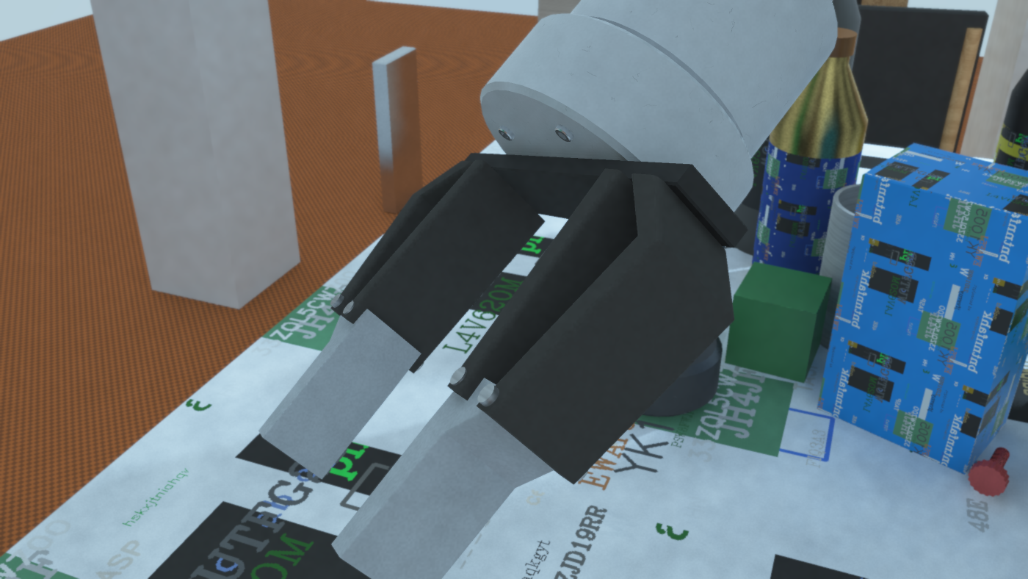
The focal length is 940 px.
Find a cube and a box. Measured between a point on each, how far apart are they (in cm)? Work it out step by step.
Cube: at (777, 321), depth ≈ 59.4 cm
Box: at (932, 305), depth ≈ 50.3 cm
Offset in the image plane ≈ 5.9 cm
Depth offset = 59.4 − 50.3 = 9.1 cm
Straight-line distance = √(offset in the image plane² + depth offset²) = √(5.9² + 9.1²) = 10.8 cm
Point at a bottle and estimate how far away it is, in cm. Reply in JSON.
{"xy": [811, 164], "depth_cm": 64.1}
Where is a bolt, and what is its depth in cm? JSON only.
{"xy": [990, 474], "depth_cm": 50.5}
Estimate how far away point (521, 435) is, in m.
0.186
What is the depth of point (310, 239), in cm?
286.4
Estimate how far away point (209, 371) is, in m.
2.242
